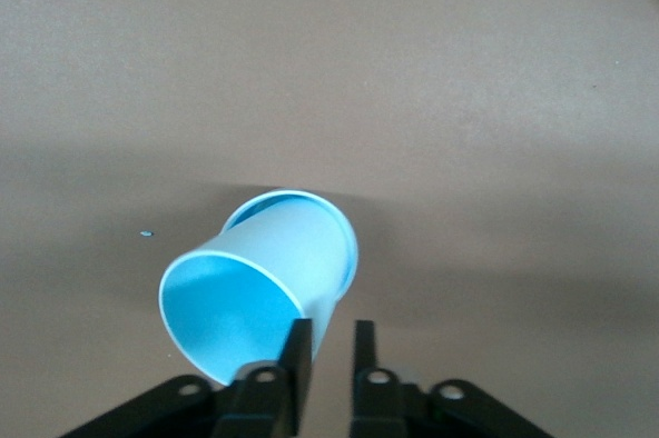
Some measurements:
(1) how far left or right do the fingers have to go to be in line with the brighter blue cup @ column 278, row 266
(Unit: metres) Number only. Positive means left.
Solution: 0.025
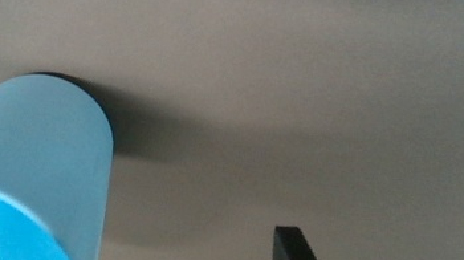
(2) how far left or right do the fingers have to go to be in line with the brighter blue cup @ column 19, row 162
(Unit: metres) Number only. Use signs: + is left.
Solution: 0.026
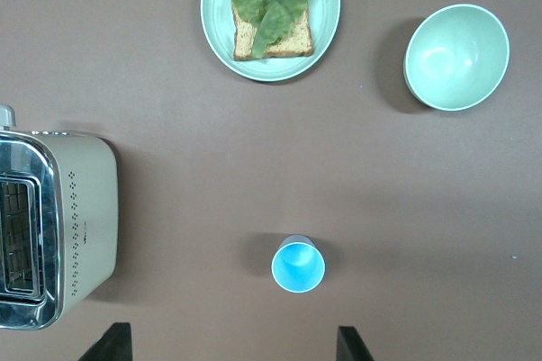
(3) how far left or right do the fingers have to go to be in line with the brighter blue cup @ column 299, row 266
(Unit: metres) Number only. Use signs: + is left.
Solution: -0.081
